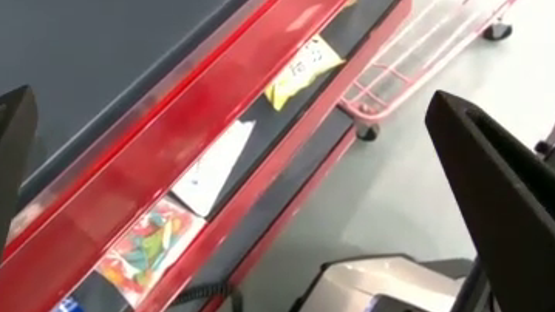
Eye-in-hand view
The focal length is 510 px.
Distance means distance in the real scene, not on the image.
Pixel (x=108, y=229) lies at a distance from pixel (x=268, y=118) of about four hundred ninety-one millimetres.
The actual distance between pixel (x=427, y=67) and pixel (x=360, y=122) is close to two hundred sixty-one millimetres.
From the viewpoint of this photo, pixel (x=108, y=229) is two hundred one millimetres away.
In this image, the depth of pixel (x=360, y=122) is roughly one thousand two hundred ninety-nine millimetres.
Seen from the camera, pixel (x=183, y=118) lies at a depth of two hundred twelve millimetres.
Pixel (x=268, y=118) appears at a camera distance of six hundred eighty-two millimetres.
A string stretched from pixel (x=401, y=138) to pixel (x=167, y=266) would measure nine hundred eighteen millimetres.
From the lens, pixel (x=427, y=67) is about one thousand four hundred millimetres away.
